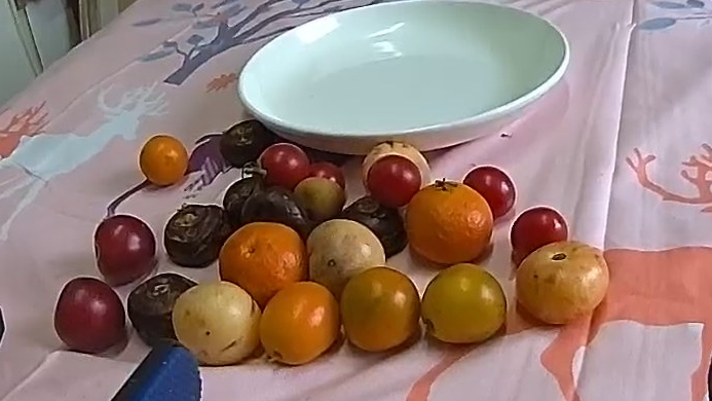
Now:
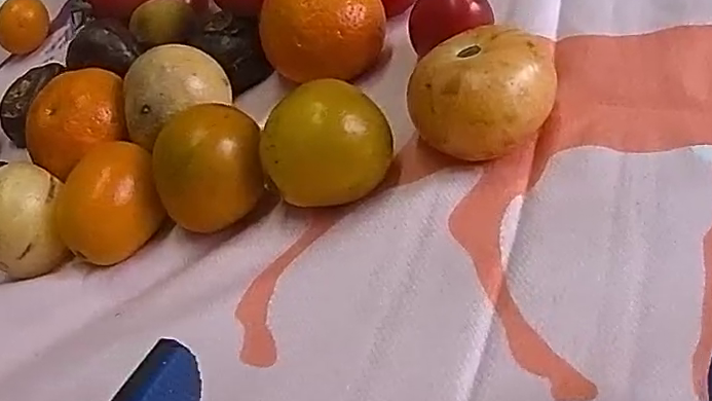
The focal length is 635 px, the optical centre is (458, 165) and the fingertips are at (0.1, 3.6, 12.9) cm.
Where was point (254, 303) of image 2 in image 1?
[417, 397]
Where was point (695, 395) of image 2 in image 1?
out of view
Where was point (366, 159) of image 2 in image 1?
[493, 317]
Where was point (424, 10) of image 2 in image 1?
[525, 224]
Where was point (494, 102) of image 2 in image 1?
[575, 289]
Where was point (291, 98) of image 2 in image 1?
[445, 273]
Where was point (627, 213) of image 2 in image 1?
[646, 361]
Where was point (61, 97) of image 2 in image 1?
[257, 242]
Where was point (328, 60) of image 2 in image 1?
[457, 248]
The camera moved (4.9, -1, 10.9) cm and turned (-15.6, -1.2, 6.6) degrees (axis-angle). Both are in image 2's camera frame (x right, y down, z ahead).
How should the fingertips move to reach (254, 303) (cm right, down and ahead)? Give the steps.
In image 1: (417, 397)
Lens distortion: small
Without the rotation = (417, 397) rotated by (15.6, 1.2, -6.6) degrees = (448, 217)
Parallax in x = 448 − 254 = 194 px
Pixels from centre = 448 − 458 = -10 px
Depth = (focal length × move right − pixels from centre × move ahead) / parallax = (635 × 4.9 − (-10) × 10.9) / 194 = (3111.5 − (-109)) / 194 = 3220.5 / 194 = 16.6 cm
Right of the camera ≈ -5.6 cm
Down from the camera ≈ 3.8 cm
Offset = (right, down, depth) − fingertips = (-5.6, 3.8, 16.6) − (0.1, 3.6, 12.9) = (-5.7, 0.2, 3.7) cm
Would the fingertips close on that exact spot? no
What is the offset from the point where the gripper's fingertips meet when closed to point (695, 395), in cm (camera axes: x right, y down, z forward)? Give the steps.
In image 1: out of view, so can't triangulate
Depth by eye ≈ 12.2 cm
Right of the camera ≈ 5.0 cm
Down from the camera ≈ 4.9 cm
Offset = (right, down, depth) − fingertips = (5.0, 4.9, 12.2) − (0.1, 3.6, 12.9) = (4.9, 1.3, -0.7) cm
Would the fingertips close on that exact spot? maybe
